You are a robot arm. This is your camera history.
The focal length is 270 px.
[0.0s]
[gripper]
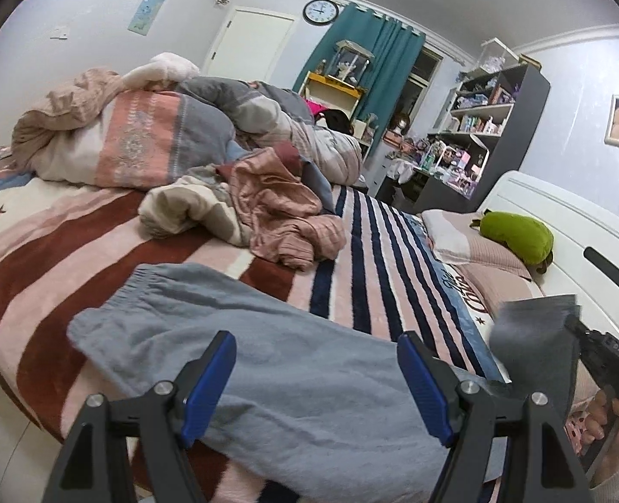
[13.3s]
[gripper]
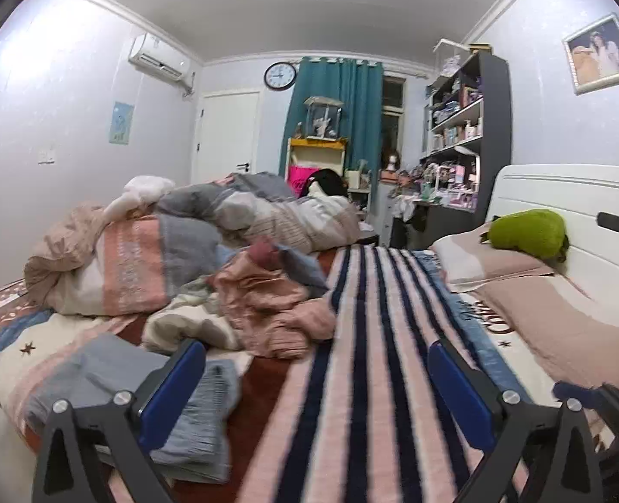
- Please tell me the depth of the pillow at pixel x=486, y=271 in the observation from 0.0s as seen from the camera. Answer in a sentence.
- The camera is 78.3 centimetres from the pillow at pixel x=486, y=271 in the observation from 0.0s.
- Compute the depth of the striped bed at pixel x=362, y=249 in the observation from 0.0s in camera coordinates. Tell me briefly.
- Depth: 68.0 centimetres.
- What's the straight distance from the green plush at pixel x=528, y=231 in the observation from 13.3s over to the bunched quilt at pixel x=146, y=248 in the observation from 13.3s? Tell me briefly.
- Around 124.9 centimetres.
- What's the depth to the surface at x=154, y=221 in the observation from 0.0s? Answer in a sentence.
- The depth is 33.3 centimetres.
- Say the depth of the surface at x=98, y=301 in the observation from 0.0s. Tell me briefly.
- Somewhere near 21.2 centimetres.
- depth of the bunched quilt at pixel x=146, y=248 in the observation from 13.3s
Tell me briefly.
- 54.8 centimetres, roughly.
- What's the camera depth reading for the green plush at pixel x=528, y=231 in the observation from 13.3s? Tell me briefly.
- Depth: 75.7 centimetres.
